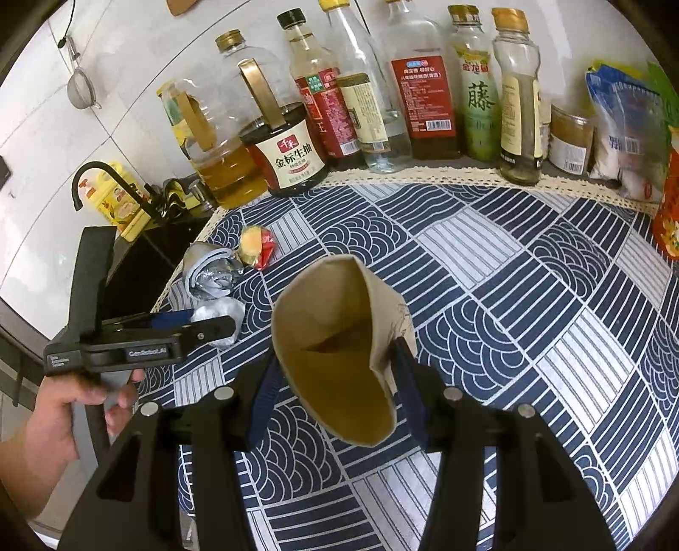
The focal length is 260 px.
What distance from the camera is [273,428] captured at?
0.17m

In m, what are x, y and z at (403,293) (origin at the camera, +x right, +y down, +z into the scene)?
(0.054, 0.010, 0.207)

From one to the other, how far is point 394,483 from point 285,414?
0.316ft

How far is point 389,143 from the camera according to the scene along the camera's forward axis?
0.27 metres

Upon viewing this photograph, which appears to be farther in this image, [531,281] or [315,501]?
[531,281]

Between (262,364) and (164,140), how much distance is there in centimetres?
67.0

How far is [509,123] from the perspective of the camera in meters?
0.18

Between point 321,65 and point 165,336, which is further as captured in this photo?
point 321,65

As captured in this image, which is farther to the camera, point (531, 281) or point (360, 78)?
point (360, 78)

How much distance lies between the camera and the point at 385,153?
0.29m

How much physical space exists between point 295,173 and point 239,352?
0.24 m

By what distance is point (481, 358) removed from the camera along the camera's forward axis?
0.502ft

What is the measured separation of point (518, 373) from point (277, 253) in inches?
10.36

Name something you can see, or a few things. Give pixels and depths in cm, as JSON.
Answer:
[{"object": "foil pouch", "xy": [208, 271], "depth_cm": 24.1}, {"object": "squashed brown paper cup", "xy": [335, 343], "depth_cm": 13.5}, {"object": "black tap", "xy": [128, 186], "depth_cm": 49.6}, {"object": "wrapper", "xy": [257, 246], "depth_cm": 28.2}]

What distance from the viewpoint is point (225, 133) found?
1.037 feet

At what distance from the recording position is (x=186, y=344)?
15.5cm

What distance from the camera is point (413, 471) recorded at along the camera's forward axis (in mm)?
126

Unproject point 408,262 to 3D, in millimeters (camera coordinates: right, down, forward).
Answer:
(63, -17, 222)
